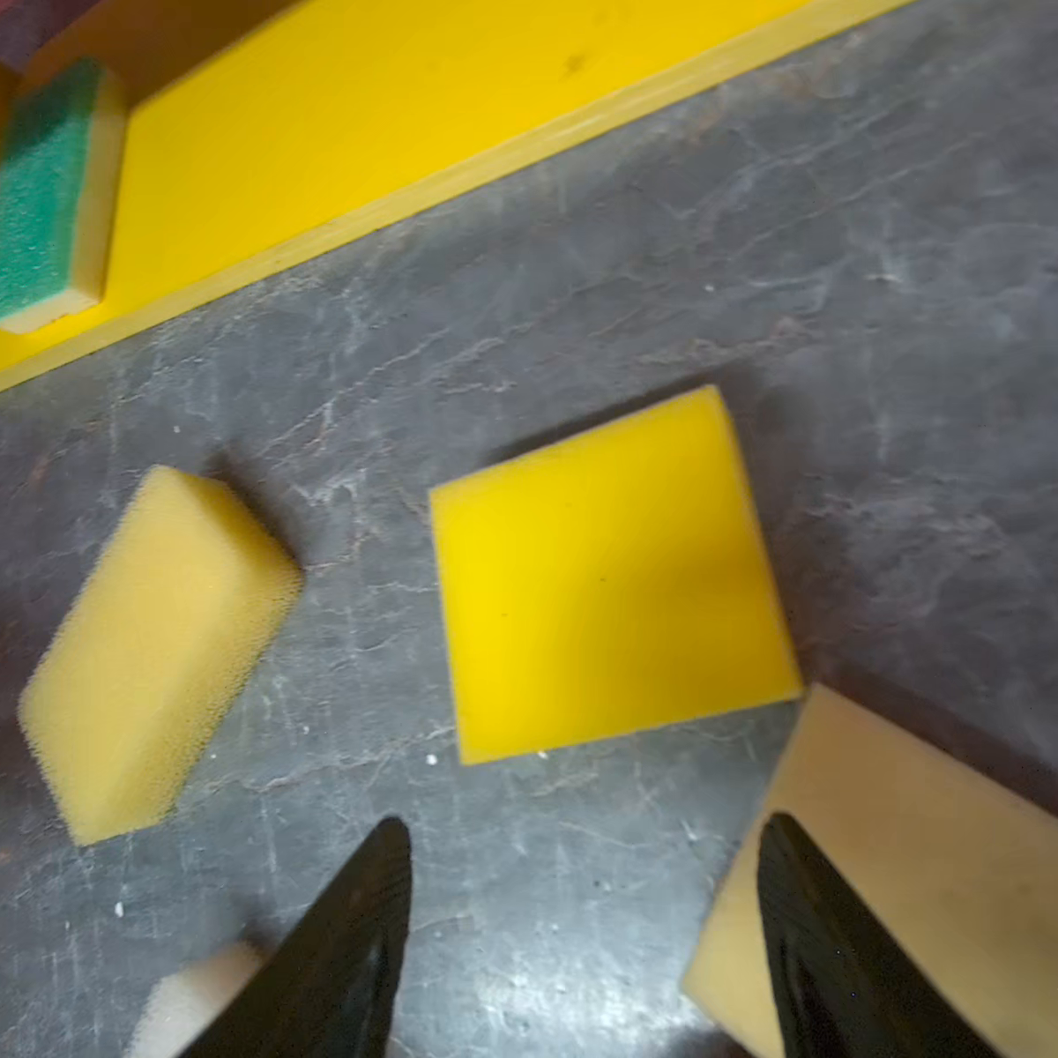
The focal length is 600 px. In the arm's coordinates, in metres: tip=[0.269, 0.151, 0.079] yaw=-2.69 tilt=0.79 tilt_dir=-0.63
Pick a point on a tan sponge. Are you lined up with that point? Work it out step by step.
Tan sponge: pixel (1024, 880)
Going straight down, the gripper lands at: (680, 773)
Error right in the image ≈ 0.068 m
Error up in the image ≈ -0.009 m
Image right, in the arm's axes = (cos(yaw), sin(yaw)) = (cos(-2.69), sin(-2.69)) = (-0.900, -0.436)
Image up, in the arm's axes = (-sin(yaw), cos(yaw)) = (0.436, -0.900)
Move = error right * image right + error up * image up = 0.068 * (-0.900, -0.436) + (-0.009) * (0.436, -0.900) = (-0.065, -0.022) m
Target = tip + move = (0.269, 0.151) + (-0.065, -0.022) = (0.204, 0.129) m
Distance to move = sqrt((-0.065)^2 + (-0.022)^2) = 0.069 m
Lined up (within 0.02 m)? 0.069 >= 0.02, so no
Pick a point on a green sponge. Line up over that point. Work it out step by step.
Green sponge: pixel (47, 197)
Going straight down, the gripper lands at: (680, 773)
Error right in the image ≈ -0.278 m
Error up in the image ≈ 0.226 m
Image right, in the arm's axes = (cos(yaw), sin(yaw)) = (cos(-2.69), sin(-2.69)) = (-0.900, -0.436)
Image up, in the arm's axes = (-sin(yaw), cos(yaw)) = (0.436, -0.900)
Move = error right * image right + error up * image up = -0.278 * (-0.900, -0.436) + 0.226 * (0.436, -0.900) = (0.349, -0.082) m
Target = tip + move = (0.269, 0.151) + (0.349, -0.082) = (0.618, 0.069) m
Distance to move = sqrt(0.349^2 + (-0.082)^2) = 0.359 m
Lined up before the move (within 0.02 m)? 0.359 >= 0.02, so no
